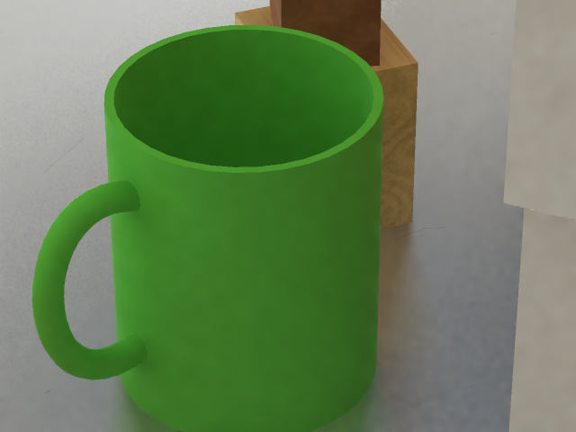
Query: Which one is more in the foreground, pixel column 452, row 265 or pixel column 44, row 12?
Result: pixel column 452, row 265
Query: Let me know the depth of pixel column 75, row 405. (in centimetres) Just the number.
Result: 77.2
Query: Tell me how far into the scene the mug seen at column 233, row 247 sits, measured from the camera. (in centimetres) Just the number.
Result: 71.2
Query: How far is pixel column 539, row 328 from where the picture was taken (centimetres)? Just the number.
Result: 71.7
